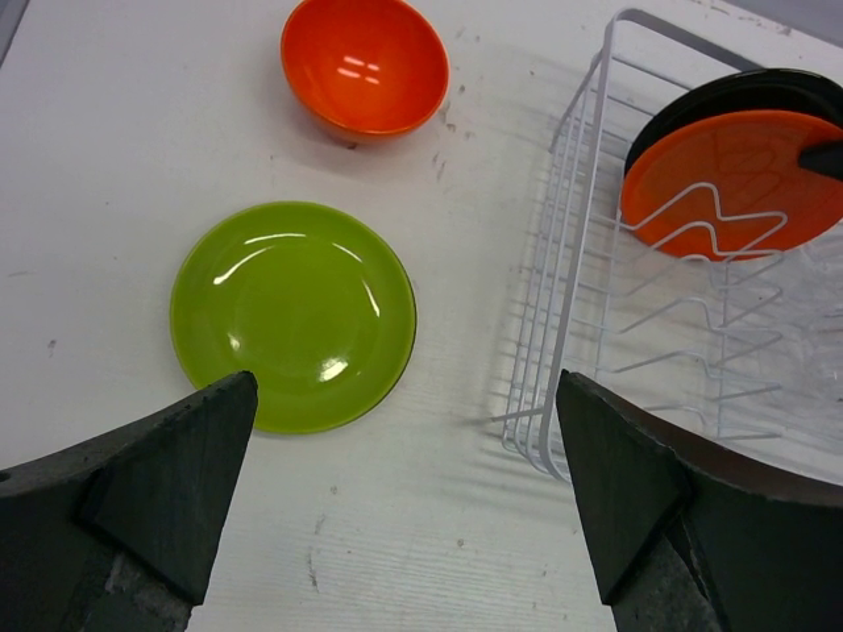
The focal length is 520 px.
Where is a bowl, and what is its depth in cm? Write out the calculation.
Location: (364, 62)
Edge pixels: (285, 71), (448, 71)
Apparent size = 448 − 285 = 163 px
True size ≈ 11.1 cm
Distance from the camera = focal length × true size ÷ apparent size = 520 × 11.1 ÷ 163 = 35.4 cm
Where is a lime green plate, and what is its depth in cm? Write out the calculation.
Location: (291, 295)
Edge pixels: (194, 247), (395, 383)
Apparent size = √((395 − 194)² + (383 − 247)²) = 243 px
True size ≈ 15.2 cm
Distance from the camera = focal length × true size ÷ apparent size = 520 × 15.2 ÷ 243 = 32.5 cm
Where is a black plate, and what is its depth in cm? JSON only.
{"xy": [771, 88], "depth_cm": 32.6}
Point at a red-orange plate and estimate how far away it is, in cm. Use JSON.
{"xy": [744, 152], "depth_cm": 33.7}
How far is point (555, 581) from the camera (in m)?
0.355
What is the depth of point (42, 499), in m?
0.067
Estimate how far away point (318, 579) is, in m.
0.317
